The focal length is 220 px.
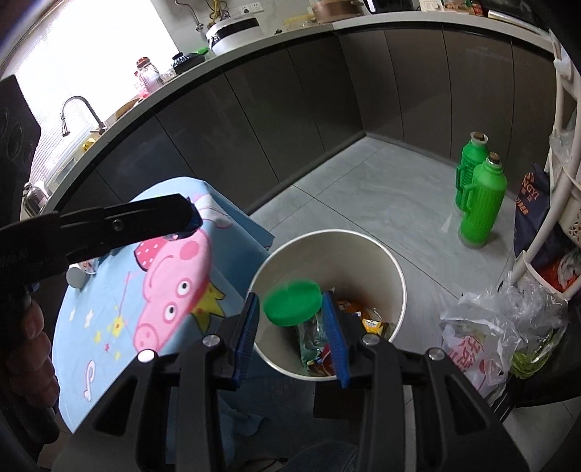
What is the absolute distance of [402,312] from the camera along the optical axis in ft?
0.64

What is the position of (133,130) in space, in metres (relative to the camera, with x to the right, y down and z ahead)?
(-0.635, -0.445, 0.643)

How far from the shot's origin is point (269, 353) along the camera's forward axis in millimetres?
244

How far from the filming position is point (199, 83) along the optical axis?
2.260 ft

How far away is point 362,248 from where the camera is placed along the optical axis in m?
0.29

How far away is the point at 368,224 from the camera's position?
890 millimetres

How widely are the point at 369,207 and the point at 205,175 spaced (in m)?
0.76

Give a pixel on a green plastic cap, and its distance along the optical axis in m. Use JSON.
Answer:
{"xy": [292, 301], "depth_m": 0.130}

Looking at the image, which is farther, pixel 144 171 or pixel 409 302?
pixel 144 171

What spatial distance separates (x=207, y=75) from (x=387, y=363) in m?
1.03

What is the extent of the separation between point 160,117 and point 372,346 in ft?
3.24

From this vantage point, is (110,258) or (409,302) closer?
(110,258)

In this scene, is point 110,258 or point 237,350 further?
point 110,258

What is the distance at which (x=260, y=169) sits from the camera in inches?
42.48

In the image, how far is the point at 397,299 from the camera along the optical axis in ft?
0.78

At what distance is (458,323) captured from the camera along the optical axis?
453 millimetres

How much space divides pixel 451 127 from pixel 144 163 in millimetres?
1377

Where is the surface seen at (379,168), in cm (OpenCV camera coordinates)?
(46.8, -39.1, 108.1)
